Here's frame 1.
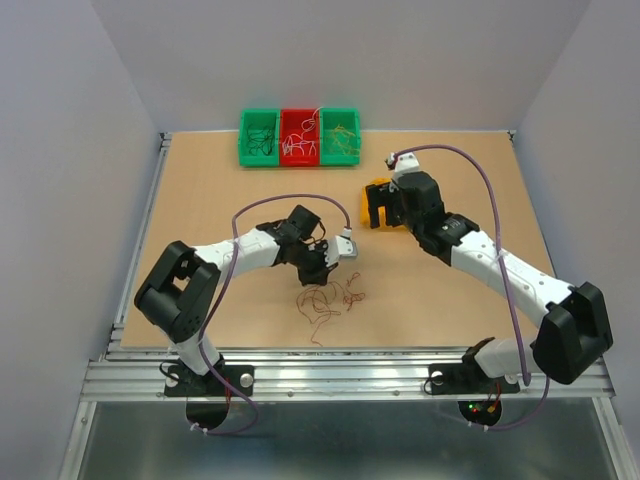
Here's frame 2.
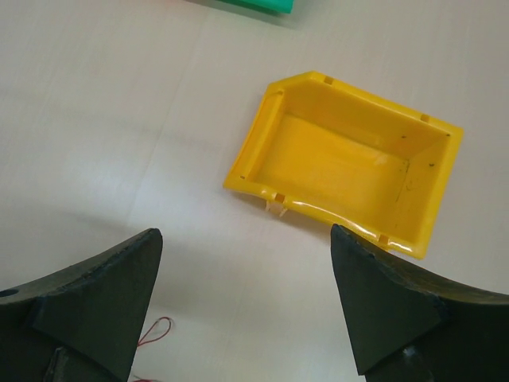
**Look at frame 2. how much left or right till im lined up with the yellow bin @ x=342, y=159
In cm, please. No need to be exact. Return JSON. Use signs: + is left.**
{"left_cm": -10}

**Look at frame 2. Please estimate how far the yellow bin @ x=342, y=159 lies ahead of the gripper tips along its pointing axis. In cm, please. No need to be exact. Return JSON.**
{"answer_cm": 16}

